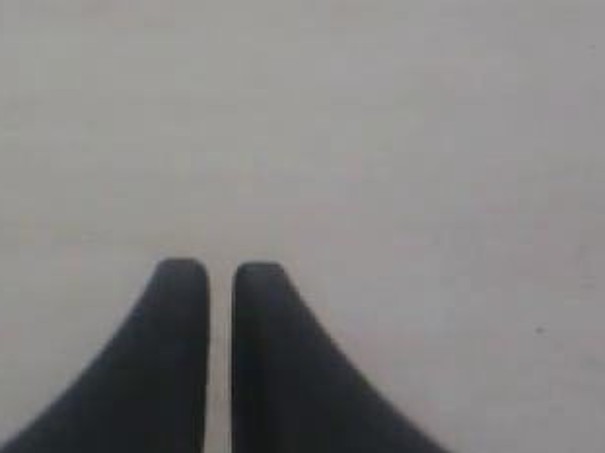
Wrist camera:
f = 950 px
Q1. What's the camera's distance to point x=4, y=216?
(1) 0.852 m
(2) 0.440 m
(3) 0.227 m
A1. 2

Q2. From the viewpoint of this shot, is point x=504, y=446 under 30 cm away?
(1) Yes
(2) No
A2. 2

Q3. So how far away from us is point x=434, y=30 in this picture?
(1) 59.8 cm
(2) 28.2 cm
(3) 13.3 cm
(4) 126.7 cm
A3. 1

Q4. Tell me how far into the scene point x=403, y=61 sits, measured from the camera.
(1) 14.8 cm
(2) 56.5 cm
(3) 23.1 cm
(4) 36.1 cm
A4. 2

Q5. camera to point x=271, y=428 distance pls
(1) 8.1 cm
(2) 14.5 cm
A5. 1

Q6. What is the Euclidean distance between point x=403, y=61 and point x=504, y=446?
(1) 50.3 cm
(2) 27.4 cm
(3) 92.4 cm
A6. 2

